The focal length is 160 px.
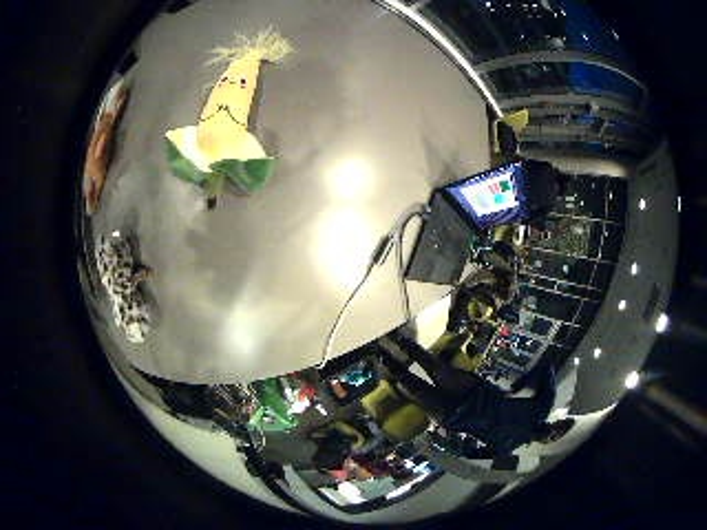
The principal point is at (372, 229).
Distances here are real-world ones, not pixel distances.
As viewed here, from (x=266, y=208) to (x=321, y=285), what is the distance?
0.161m

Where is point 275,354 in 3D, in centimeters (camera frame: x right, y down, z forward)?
(-18.7, 25.2, 22.6)

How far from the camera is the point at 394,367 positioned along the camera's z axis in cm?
99.5

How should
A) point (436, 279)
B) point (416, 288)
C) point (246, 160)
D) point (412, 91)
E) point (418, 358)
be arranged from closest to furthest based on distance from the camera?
1. point (246, 160)
2. point (412, 91)
3. point (416, 288)
4. point (436, 279)
5. point (418, 358)

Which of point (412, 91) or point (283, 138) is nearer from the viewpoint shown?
point (283, 138)

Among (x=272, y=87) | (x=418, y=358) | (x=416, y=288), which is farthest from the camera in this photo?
(x=418, y=358)

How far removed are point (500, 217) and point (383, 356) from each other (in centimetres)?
132.3

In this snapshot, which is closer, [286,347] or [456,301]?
[286,347]

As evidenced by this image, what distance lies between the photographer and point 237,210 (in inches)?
7.34

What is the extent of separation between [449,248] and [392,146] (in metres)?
0.367

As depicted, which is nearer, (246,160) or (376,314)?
(246,160)

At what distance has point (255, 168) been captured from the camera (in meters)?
0.163

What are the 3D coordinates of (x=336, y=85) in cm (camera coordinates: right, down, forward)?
(-6.7, -24.6, 24.0)

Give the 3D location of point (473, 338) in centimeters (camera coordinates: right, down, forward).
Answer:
(199.7, 235.2, 252.1)

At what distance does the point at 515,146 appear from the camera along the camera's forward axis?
1411 millimetres

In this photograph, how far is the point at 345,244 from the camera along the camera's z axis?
297mm

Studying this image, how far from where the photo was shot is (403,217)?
1.243 feet

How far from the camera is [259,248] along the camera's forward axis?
8.27 inches

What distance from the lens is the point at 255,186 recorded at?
0.549ft

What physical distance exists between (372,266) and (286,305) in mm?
182

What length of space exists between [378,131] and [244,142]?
24.5 centimetres

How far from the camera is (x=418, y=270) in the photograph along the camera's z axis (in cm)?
41.8

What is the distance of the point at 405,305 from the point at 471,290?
1.341m
